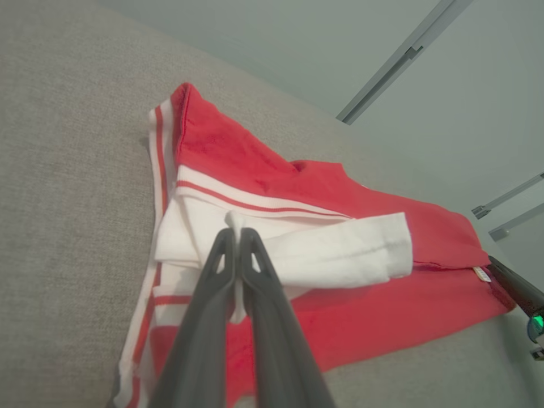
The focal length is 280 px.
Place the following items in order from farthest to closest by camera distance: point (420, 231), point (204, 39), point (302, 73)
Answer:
point (302, 73)
point (204, 39)
point (420, 231)

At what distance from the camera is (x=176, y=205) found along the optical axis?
136 mm

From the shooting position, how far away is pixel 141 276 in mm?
121

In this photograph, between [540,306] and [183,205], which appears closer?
[183,205]

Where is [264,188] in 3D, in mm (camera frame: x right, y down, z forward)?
(-5, -10, 178)

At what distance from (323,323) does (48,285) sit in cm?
14.1

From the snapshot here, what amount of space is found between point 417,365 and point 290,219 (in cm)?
14.7

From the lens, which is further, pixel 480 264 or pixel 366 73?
pixel 366 73

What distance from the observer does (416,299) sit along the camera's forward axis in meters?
0.233

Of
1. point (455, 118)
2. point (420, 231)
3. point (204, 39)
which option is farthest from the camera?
point (455, 118)

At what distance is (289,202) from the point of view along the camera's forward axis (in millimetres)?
180

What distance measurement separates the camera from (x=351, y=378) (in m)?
0.164

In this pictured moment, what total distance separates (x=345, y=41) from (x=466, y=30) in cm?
29.5

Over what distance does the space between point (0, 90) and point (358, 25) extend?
68.1cm

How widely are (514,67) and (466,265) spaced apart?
2.593 ft

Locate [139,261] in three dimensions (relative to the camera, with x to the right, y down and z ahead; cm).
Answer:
(-6.2, 2.7, 12.5)

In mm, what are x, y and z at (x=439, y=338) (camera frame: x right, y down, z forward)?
(138, 111, 235)

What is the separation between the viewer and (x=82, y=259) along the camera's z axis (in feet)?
0.361

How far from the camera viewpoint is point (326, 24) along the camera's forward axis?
61.4 centimetres

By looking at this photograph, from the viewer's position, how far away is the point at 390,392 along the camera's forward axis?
0.579ft

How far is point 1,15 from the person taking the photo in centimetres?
16.6

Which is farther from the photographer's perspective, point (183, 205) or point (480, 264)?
point (480, 264)

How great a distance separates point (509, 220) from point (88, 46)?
159.2 centimetres
